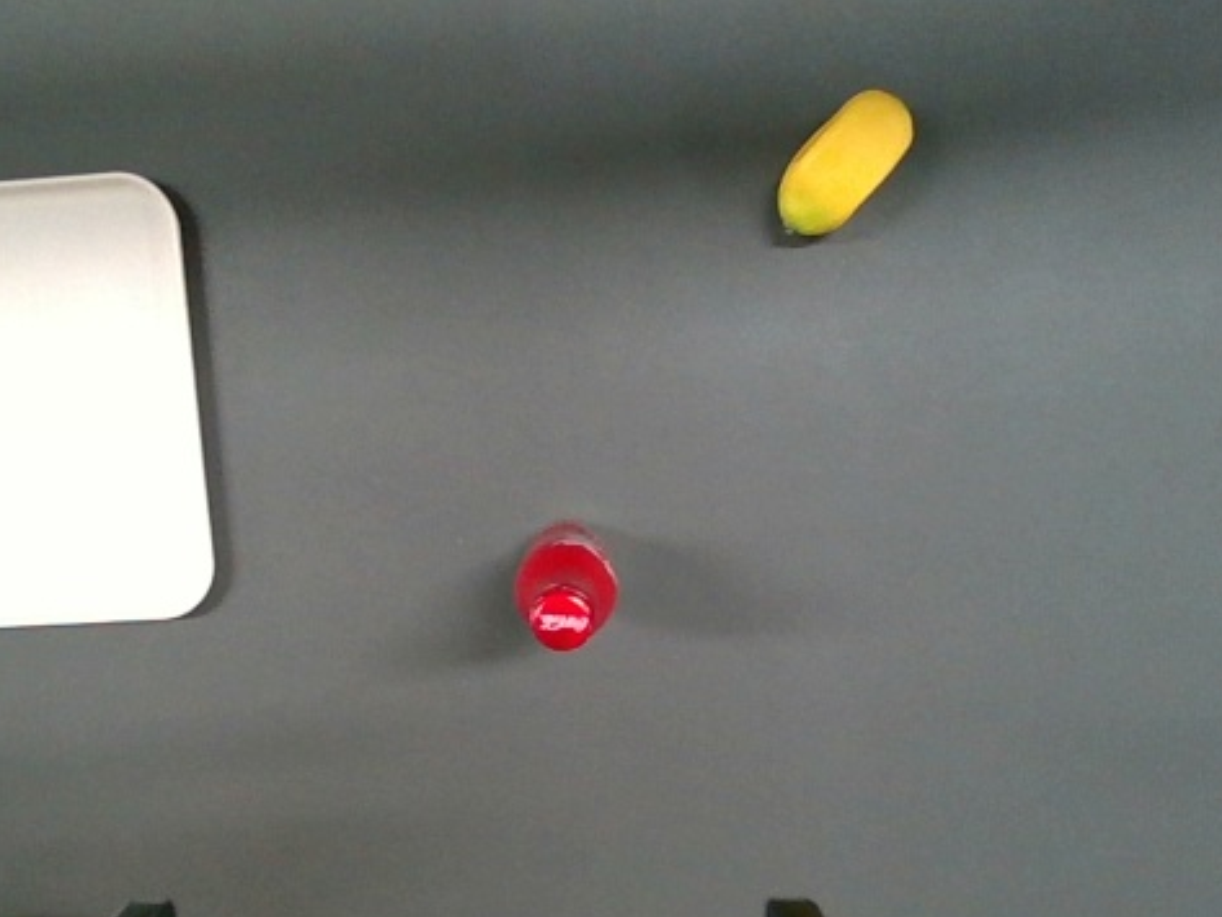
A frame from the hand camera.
For a person standing opposite the camera and facing it, which side of the bottle at [567, 587] is the yellow lemon-like fruit at [859, 148] on from their point of view, left or right? Answer: left
If the yellow lemon-like fruit at [859, 148] and the bottle at [567, 587] were packed in a box in reverse order from how the photo shows them, which side would the yellow lemon-like fruit at [859, 148] be on, right or left? Answer: left
